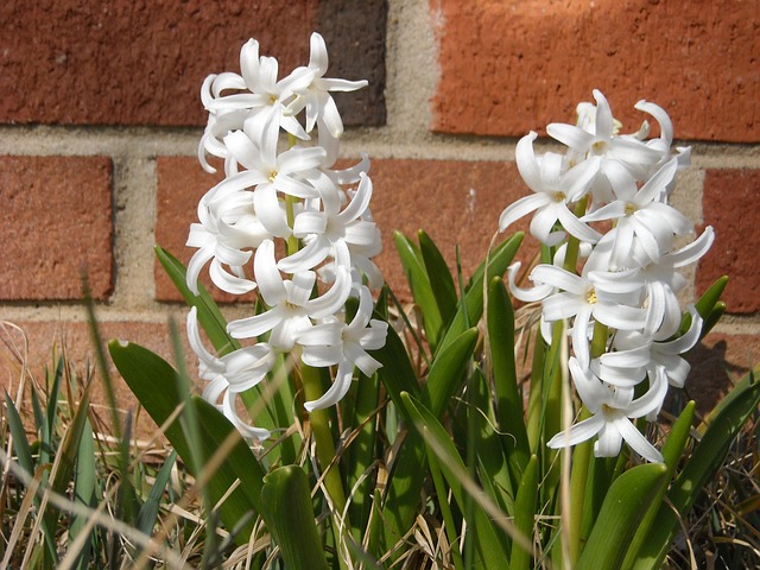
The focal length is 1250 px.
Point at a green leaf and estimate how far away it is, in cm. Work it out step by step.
Location: (506, 379)
Endpoints: (496, 277), (515, 486)
Apparent size = √((515 - 496)² + (486 - 277)²) = 210 px
Physical size ≈ 6.8 cm
Distance = focal length · physical size / apparent size = 1250 · 6.8 / 210 = 40.5 cm
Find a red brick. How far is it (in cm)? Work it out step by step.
Location: (391, 210)
Endpoints: (159, 217), (526, 192)
Apparent size = √((526 - 159)² + (217 - 192)²) = 368 px
Physical size ≈ 16.1 cm
Distance = focal length · physical size / apparent size = 1250 · 16.1 / 368 = 54.7 cm
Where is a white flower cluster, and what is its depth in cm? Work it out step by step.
Location: (283, 229)
Endpoints: (254, 40), (265, 436)
Apparent size = √((265 - 254)² + (436 - 40)²) = 396 px
Physical size ≈ 12.0 cm
Distance = focal length · physical size / apparent size = 1250 · 12.0 / 396 = 37.9 cm
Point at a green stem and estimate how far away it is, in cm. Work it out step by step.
Location: (583, 461)
Endpoints: (571, 563), (597, 321)
Apparent size = √((597 - 571)² + (563 - 321)²) = 243 px
Physical size ≈ 7.5 cm
Distance = focal length · physical size / apparent size = 1250 · 7.5 / 243 = 38.6 cm
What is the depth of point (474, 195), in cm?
54.7
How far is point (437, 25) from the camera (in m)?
0.54
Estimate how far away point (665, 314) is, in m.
0.36
